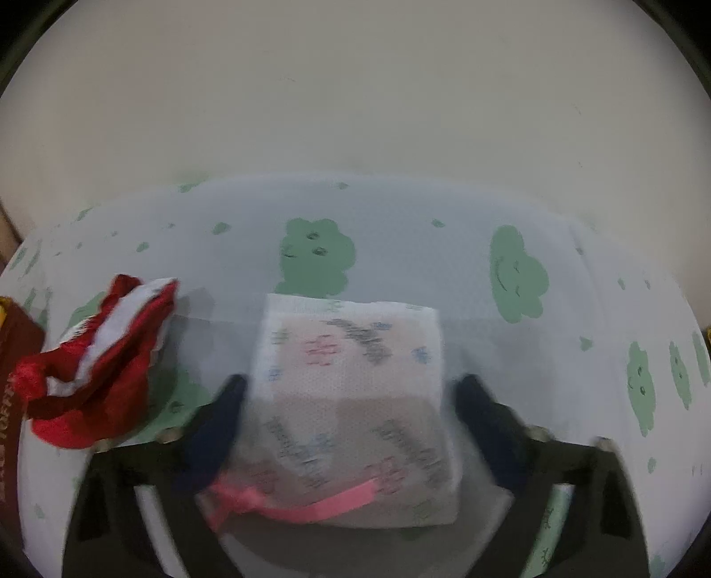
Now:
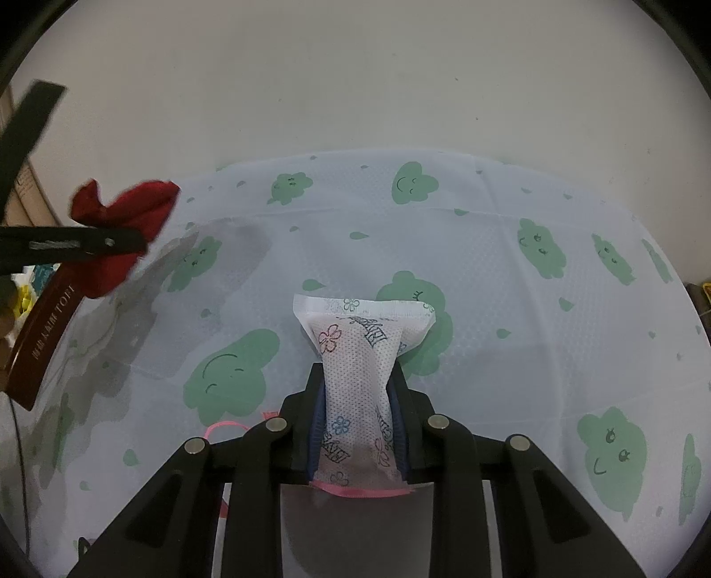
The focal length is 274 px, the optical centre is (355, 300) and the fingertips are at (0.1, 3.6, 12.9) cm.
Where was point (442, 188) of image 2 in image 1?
[553, 286]
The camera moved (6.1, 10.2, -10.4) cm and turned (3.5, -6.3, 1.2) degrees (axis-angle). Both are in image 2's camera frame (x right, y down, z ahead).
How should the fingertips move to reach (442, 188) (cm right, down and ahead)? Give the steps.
Same point in image 1: (553, 286)
Lens distortion: too large to triangulate
Estimated depth: about 23.1 cm
Right of the camera: about 8.2 cm
Down from the camera: about -10.5 cm
Offset = (right, down, depth) - fingertips = (8.2, -10.5, 23.1) - (0.1, 3.6, 12.9) = (8.1, -14.1, 10.2) cm
Between the fingers? no
